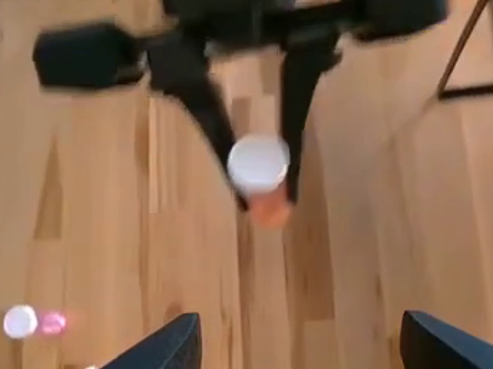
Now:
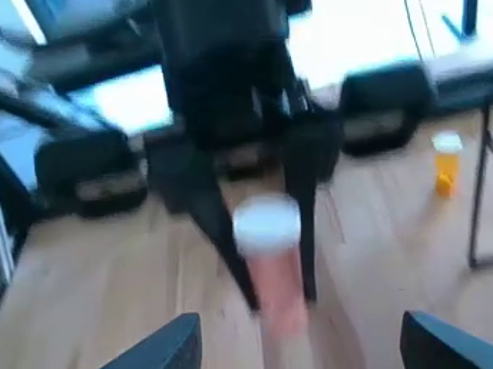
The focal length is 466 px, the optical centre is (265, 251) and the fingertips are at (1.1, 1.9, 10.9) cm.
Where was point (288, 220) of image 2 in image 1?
[279, 167]
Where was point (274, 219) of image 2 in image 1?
[268, 166]
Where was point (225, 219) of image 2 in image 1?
[218, 128]
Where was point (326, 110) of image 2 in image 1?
[330, 1]
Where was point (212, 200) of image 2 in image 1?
[206, 109]
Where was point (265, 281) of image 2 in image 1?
[253, 202]
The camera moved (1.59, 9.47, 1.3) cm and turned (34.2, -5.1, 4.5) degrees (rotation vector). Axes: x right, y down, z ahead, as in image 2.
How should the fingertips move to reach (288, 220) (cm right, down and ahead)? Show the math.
Same point in image 1: (279, 167)
Lens distortion: small
Without the rotation = (279, 167) rotated by (-34.2, 5.1, -4.5) degrees = (329, 456)
Parallax in y = 456 - 220 = 236 px
Pixels from centre = 456 - 251 = 205 px
Depth = (focal length * move down - pixels from centre * move ahead) / parallax = (466 * 9.47 - 205 * 1.3) / 236 = (4413.02 - 266.5) / 236 = 4146.52 / 236 = 17.6 cm
Right of the camera = (x - centre x) * depth / focal length = (288 - 265) * 17.6 / 466 = 0.9 cm
Down from the camera = (y - centre y) * depth / focal length = (220 - 251) * 17.6 / 466 = -1.2 cm
From the fingertips = (right, down, depth) - fingertips = (0.9, -1.2, 17.6) - (1.1, 1.9, 10.9) = (-0.2, -3.1, 6.7) cm
Would the fingertips close on that exact spot? no
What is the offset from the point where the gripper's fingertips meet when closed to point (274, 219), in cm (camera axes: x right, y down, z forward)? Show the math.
Same point in image 1: (268, 166)
Lens distortion: small
Without the rotation = (268, 166) rotated by (-34.2, 5.1, -4.5) degrees = (317, 456)
Parallax in y = 456 - 219 = 237 px
Pixels from centre = 456 - 251 = 205 px
Depth = (focal length * move down - pixels from centre * move ahead) / parallax = (466 * 9.47 - 205 * 1.3) / 237 = (4413.02 - 266.5) / 237 = 4146.52 / 237 = 17.5 cm
Right of the camera = (x - centre x) * depth / focal length = (274 - 265) * 17.5 / 466 = 0.3 cm
Down from the camera = (y - centre y) * depth / focal length = (219 - 251) * 17.5 / 466 = -1.2 cm
From the fingertips = (right, down, depth) - fingertips = (0.3, -1.2, 17.5) - (1.1, 1.9, 10.9) = (-0.8, -3.1, 6.6) cm
Would the fingertips close on that exact spot? no
